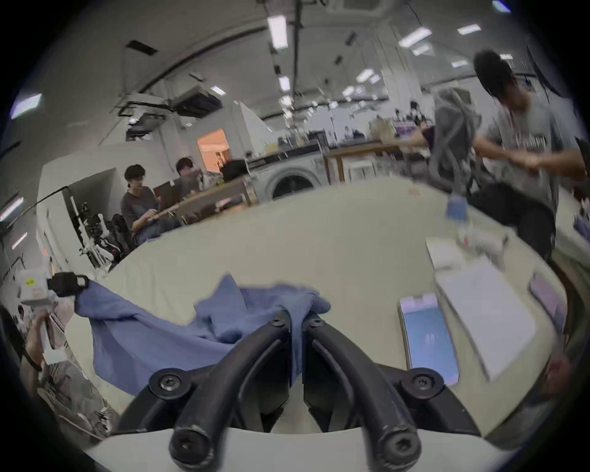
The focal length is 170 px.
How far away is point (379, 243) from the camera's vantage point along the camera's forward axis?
0.387m

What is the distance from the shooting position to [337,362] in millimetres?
62

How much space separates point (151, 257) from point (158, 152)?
6.075 metres

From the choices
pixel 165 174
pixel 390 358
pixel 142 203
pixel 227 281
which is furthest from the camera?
pixel 165 174

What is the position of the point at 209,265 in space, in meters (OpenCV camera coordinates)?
(-0.271, 0.094, 0.505)

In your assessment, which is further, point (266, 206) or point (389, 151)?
point (389, 151)

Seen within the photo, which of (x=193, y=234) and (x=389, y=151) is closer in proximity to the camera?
(x=193, y=234)

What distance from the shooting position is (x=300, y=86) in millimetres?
5798

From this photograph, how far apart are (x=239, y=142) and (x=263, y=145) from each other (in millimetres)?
1568

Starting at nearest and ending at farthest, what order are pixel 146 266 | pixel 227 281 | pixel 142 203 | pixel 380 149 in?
1. pixel 227 281
2. pixel 146 266
3. pixel 380 149
4. pixel 142 203

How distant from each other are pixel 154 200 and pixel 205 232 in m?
1.335

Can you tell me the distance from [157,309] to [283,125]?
809.9 cm

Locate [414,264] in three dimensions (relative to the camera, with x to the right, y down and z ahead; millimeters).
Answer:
(238, 56, 293)

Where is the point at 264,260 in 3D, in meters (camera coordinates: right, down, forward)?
(-0.082, 0.064, 0.458)

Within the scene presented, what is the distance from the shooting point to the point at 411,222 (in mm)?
422

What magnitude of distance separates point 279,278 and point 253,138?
6.560 metres

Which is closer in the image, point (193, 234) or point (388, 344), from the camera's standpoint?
point (388, 344)

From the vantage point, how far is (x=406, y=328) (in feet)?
0.633

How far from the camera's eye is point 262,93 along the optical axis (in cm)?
554.6

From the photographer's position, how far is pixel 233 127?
504.9 cm

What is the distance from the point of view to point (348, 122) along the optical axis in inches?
255.20

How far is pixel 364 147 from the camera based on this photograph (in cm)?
116.5

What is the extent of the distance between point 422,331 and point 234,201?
2.099 meters
